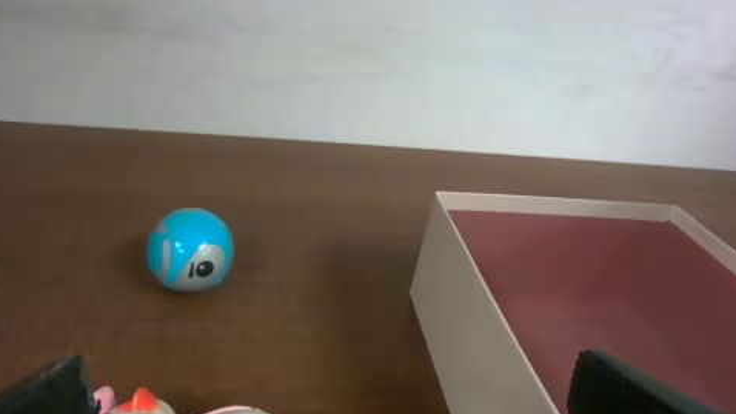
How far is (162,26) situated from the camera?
1.719 feet

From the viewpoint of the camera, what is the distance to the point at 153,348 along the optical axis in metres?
0.31

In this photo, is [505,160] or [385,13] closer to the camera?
[385,13]

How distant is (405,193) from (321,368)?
26.3cm

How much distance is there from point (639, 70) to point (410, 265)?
44.4cm

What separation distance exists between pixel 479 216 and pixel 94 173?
0.37m

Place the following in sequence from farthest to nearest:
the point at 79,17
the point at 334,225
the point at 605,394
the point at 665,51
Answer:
the point at 665,51
the point at 79,17
the point at 334,225
the point at 605,394

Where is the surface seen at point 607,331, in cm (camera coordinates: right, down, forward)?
(18.3, 9.6, 39.4)

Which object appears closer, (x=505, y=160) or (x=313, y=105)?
(x=313, y=105)

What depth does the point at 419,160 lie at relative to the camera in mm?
621

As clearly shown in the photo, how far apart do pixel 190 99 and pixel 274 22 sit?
0.436 feet

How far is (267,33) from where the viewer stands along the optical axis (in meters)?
0.55

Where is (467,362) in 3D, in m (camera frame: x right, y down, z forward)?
(0.056, 0.089, 0.289)

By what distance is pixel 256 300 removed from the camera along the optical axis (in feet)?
1.18

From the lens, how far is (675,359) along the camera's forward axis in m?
0.38

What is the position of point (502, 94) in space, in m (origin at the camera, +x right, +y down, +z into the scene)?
(0.168, -0.141, 0.637)

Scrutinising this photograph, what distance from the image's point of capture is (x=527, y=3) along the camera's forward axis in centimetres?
58.4

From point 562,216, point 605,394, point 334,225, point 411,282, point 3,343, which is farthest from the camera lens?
point 334,225

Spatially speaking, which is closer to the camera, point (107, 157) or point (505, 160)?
point (107, 157)

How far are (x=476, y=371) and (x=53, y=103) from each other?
1.760 ft

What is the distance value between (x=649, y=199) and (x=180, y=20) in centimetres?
58.7

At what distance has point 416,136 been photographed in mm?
647

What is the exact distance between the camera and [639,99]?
0.68 m
